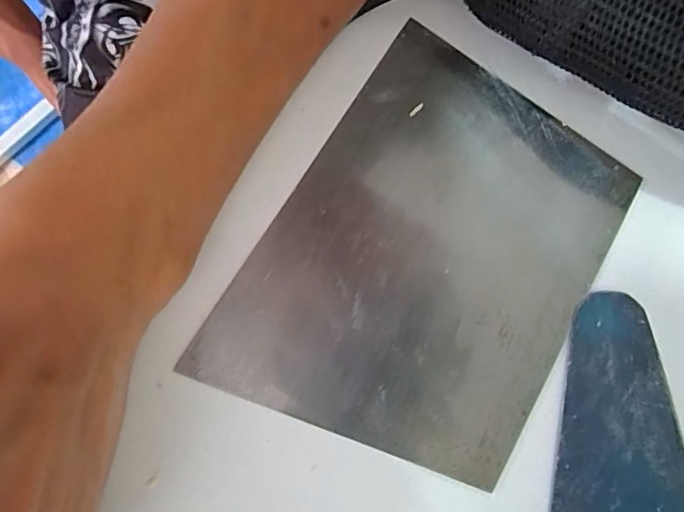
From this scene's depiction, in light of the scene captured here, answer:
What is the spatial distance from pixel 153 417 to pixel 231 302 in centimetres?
4.0

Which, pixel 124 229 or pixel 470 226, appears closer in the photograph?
pixel 124 229

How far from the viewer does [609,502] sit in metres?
0.130

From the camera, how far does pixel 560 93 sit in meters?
0.164

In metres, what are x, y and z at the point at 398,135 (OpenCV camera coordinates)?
(0.020, -0.041, 0.164)

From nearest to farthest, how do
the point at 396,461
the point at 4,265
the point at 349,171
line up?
the point at 4,265 < the point at 396,461 < the point at 349,171

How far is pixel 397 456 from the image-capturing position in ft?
0.460

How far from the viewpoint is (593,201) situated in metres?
0.153

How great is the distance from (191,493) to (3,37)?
46.1 cm

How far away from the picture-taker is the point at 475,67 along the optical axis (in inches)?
6.68

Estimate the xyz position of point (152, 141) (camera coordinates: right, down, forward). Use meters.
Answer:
(-0.047, -0.029, 0.126)

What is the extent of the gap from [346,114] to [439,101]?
33 mm

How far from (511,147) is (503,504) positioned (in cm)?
11.2

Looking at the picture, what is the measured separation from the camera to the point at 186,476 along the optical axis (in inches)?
5.76

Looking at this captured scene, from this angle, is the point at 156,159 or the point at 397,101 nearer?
the point at 156,159

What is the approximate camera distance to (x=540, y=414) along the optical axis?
13.7 cm

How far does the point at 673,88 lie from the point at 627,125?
39mm

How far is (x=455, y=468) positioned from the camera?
0.137m

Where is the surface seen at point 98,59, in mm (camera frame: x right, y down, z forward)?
(-165, -134, 344)

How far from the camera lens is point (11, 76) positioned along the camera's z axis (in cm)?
117.8

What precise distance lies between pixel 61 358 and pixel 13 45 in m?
0.451

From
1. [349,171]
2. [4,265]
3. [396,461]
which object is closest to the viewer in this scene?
[4,265]
